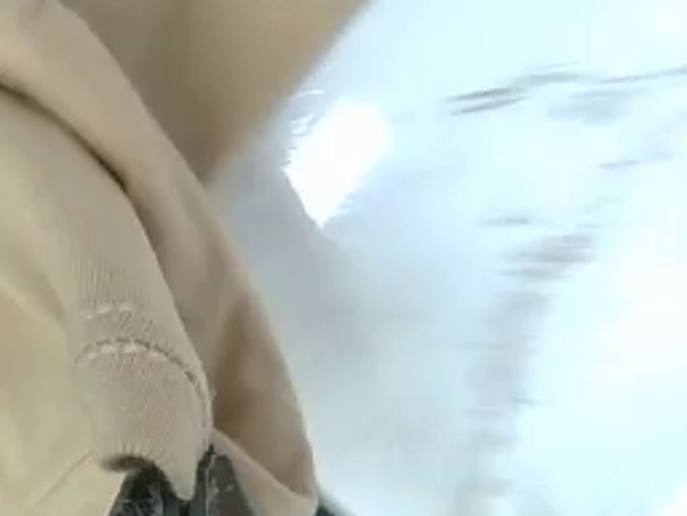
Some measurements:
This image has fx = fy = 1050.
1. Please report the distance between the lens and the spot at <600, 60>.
Looks like 0.246 meters.
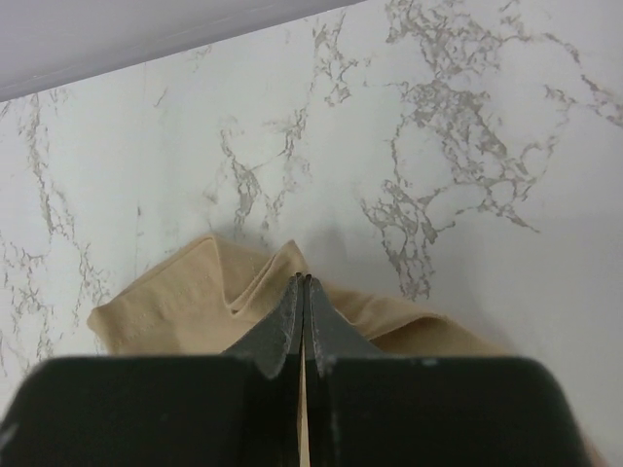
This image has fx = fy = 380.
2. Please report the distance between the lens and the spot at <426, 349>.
Looks like 0.147 meters.
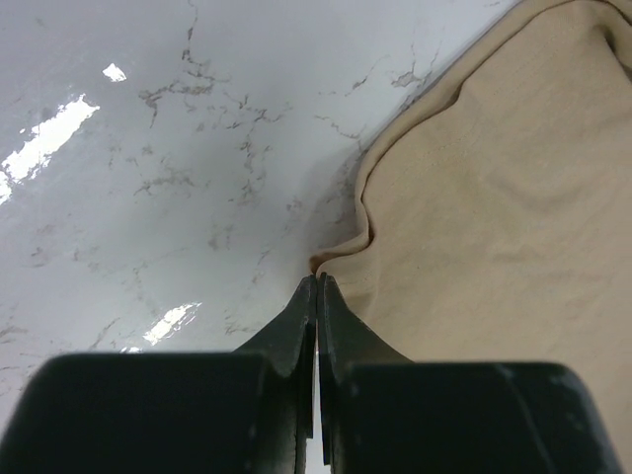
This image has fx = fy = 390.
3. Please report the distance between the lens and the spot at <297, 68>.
Looks like 0.142 meters.
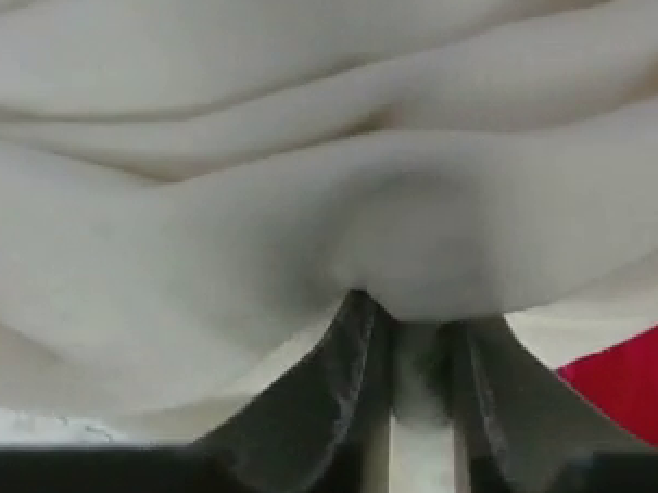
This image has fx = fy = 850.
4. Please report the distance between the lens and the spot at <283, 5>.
Looks like 0.135 meters.
